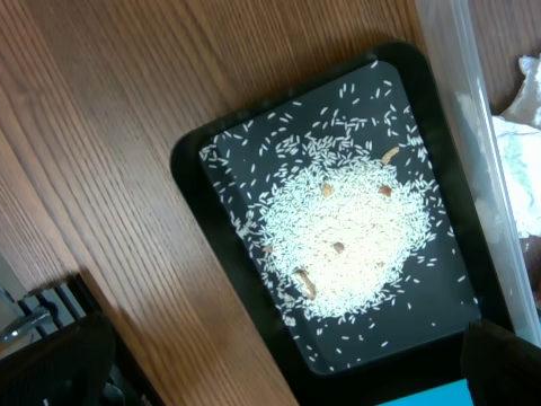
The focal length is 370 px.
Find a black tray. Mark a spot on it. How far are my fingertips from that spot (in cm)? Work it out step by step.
Where the fingertips would meet: pixel (286, 333), depth ≈ 9.5 cm
Black tray: pixel (440, 297), depth ≈ 32.3 cm
Forward = object depth − fingertip depth = 32.3 − 9.5 = 22.8 cm
Right of the fingertips ≈ 13.4 cm
Down from the fingertips ≈ 4.9 cm
Straight-line distance = √(forward² + right² + down²) = √(22.8² + 13.4² + 4.9²) = 26.9 cm
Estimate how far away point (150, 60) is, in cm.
27.7
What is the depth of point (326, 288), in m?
0.33
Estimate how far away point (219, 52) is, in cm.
27.3
